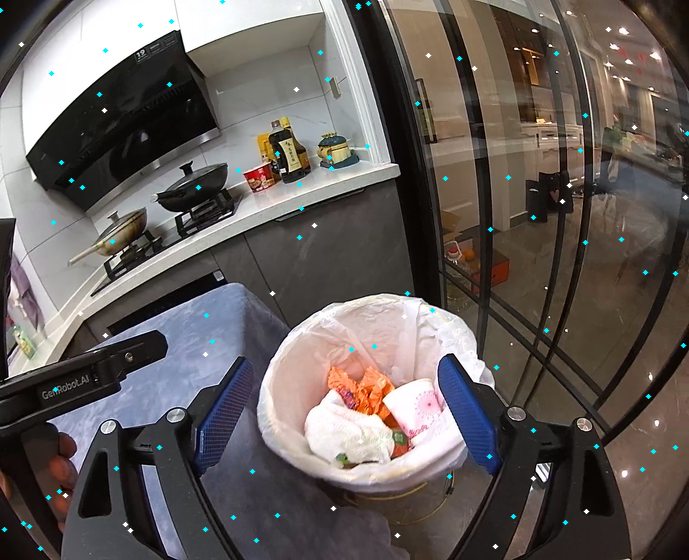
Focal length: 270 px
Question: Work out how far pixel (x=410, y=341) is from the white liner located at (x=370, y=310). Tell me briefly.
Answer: roughly 7.5 centimetres

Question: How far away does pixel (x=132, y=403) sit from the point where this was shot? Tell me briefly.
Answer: Looks like 30.3 centimetres.

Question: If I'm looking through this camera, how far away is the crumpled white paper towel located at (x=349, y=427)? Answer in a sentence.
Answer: I'd say 29.9 centimetres.

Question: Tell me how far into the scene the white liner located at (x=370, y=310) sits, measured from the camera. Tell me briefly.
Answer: 38.4 centimetres from the camera.

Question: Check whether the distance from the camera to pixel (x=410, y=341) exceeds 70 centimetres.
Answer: no

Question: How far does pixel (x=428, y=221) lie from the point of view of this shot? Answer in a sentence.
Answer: The depth is 79.5 centimetres.

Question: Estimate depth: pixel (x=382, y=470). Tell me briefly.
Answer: About 19.6 centimetres from the camera.

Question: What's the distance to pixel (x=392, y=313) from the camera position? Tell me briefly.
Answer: About 37.7 centimetres.

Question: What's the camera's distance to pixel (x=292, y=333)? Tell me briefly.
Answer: 35.4 centimetres from the camera.

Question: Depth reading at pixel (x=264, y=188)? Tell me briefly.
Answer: Somewhere near 104.4 centimetres.

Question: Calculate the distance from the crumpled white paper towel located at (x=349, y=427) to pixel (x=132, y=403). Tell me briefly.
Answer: Straight line: 35.4 centimetres.

